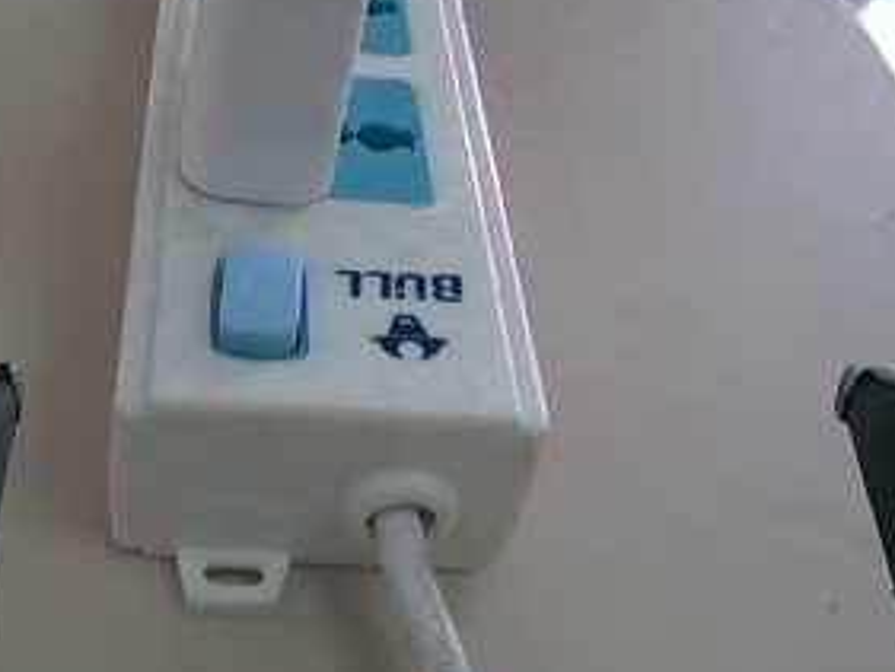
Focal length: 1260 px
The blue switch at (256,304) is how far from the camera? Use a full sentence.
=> Along the camera's viewing axis, the blue switch at (256,304) is 6 in out.
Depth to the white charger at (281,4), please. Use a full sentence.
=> Judging by eye, the white charger at (281,4) is 6 in from the camera.
